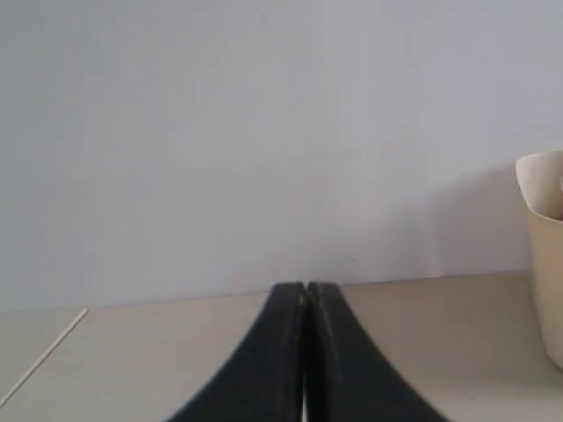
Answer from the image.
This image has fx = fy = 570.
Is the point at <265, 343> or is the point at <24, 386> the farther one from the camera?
point at <24, 386>

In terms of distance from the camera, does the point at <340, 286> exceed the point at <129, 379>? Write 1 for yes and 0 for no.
1

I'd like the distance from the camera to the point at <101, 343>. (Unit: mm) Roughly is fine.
685

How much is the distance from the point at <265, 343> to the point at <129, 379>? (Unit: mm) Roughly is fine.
553

